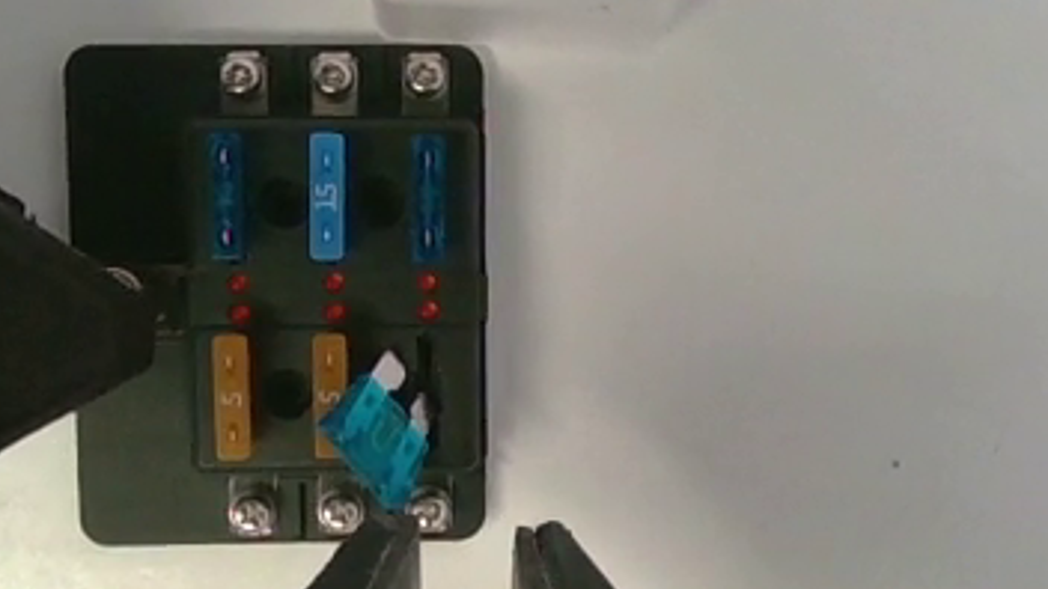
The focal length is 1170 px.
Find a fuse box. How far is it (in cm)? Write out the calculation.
Location: (284, 293)
Edge pixels: (274, 45), (283, 539)
Size in pixels = √((283 - 274)² + (539 - 45)²) = 494 px
Physical size ≈ 8.4 cm
Depth = focal length × physical size / size in pixels = 1170 × 8.4 / 494 = 19.9 cm
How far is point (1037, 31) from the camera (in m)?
0.208
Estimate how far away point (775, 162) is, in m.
0.208
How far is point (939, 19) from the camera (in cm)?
20.6
